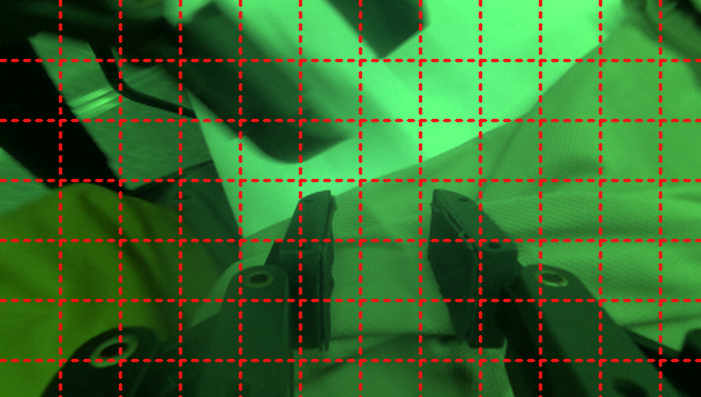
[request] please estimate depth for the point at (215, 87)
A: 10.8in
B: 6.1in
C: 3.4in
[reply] C
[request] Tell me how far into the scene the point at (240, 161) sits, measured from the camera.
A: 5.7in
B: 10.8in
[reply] A
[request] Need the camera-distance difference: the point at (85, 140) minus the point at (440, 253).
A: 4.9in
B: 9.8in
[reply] B
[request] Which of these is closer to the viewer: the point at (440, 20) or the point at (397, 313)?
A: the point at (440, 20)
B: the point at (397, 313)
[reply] B
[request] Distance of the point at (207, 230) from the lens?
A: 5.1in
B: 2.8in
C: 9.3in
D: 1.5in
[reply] C
